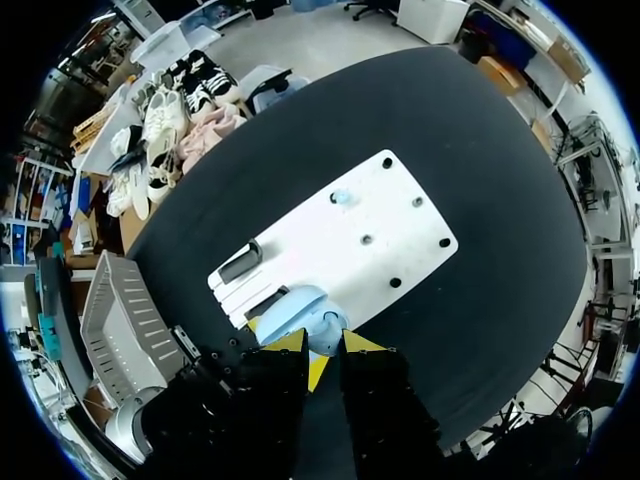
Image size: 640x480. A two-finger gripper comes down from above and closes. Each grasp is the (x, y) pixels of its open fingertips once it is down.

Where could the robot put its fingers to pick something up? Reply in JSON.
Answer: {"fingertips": [[325, 202], [356, 202]]}

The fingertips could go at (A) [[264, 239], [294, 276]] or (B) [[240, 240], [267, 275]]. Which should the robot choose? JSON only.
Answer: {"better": "B", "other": "finger_hits_object"}

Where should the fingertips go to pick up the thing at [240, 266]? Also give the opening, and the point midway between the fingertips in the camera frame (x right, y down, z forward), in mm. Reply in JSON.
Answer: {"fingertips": [[238, 248], [256, 277]], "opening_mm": 42, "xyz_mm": [-93, 14, 242]}

